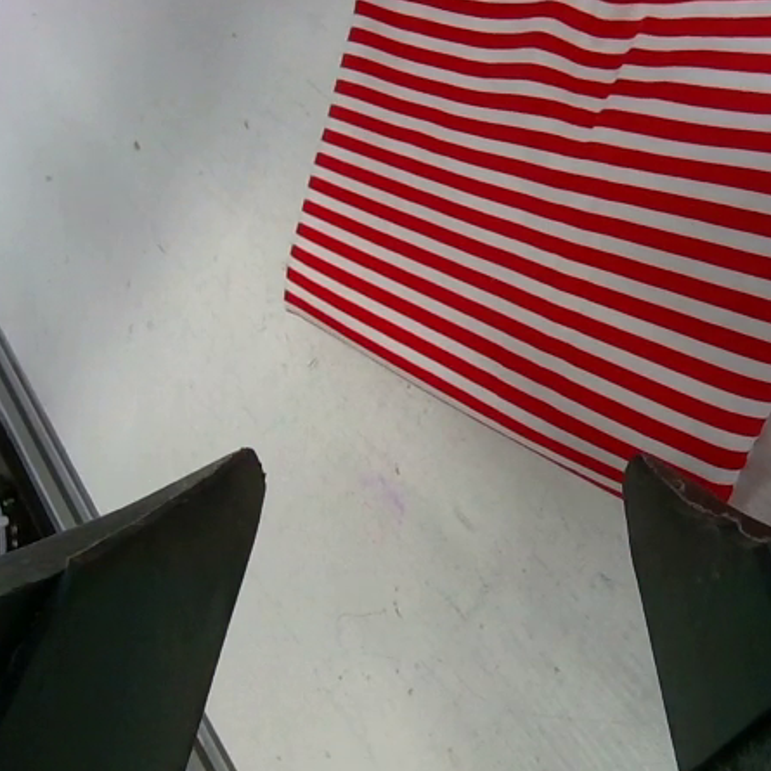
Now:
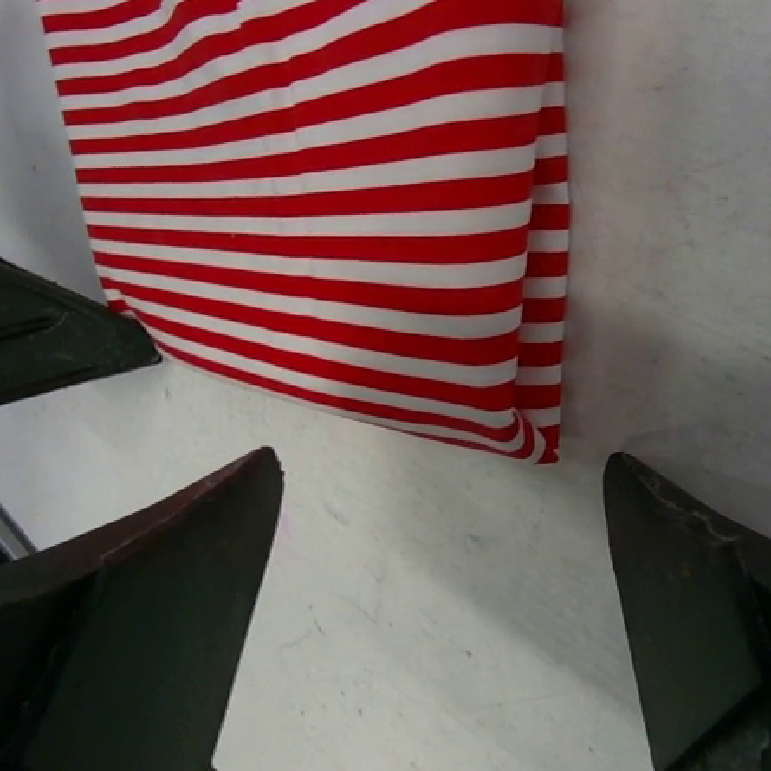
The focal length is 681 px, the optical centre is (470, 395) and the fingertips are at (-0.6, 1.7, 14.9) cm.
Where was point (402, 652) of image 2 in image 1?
[483, 652]
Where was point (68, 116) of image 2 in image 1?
[341, 86]
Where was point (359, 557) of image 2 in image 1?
[473, 561]
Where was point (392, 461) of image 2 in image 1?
[546, 492]
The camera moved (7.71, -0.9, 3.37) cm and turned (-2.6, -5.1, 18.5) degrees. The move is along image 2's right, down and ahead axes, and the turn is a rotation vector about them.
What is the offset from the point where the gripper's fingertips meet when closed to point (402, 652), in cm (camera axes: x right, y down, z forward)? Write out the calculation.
Same point in image 1: (483, 652)
Lens distortion: small
Without the rotation = (483, 652) rotated by (2.6, 5.1, -18.5) degrees = (618, 593)
Shift in x = 618 - 402 = 216 px
Pixels from centre = 618 - 470 = 148 px
Depth = (focal length * move right - pixels from centre * move ahead) / shift = (681 * 7.71 - 148 * 3.37) / 216 = (5250.51 - 498.76) / 216 = 4751.75 / 216 = 22.0 cm
Right of the camera = (x - centre x) * depth / focal length = (402 - 470) * 22.0 / 681 = -2.2 cm
Down from the camera = (y - centre y) * depth / focal length = (652 - 395) * 22.0 / 681 = 8.3 cm
From the fingertips = (right, down, depth) - fingertips = (-2.2, 8.3, 22.0) - (-0.6, 1.7, 14.9) = (-1.6, 6.6, 7.1) cm
Between the fingers? no
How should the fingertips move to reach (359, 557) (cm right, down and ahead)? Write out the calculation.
Same point in image 1: (473, 561)
Lens distortion: small
Without the rotation = (473, 561) rotated by (2.6, 5.1, -18.5) degrees = (580, 511)
Shift in x = 580 - 359 = 221 px
Pixels from centre = 580 - 470 = 110 px
Depth = (focal length * move right - pixels from centre * move ahead) / shift = (681 * 7.71 - 110 * 3.37) / 221 = (5250.51 - 370.7) / 221 = 4879.81 / 221 = 22.1 cm
Right of the camera = (x - centre x) * depth / focal length = (359 - 470) * 22.1 / 681 = -3.6 cm
Down from the camera = (y - centre y) * depth / focal length = (557 - 395) * 22.1 / 681 = 5.3 cm
From the fingertips = (right, down, depth) - fingertips = (-3.6, 5.3, 22.1) - (-0.6, 1.7, 14.9) = (-3.0, 3.6, 7.2) cm
Between the fingers? no
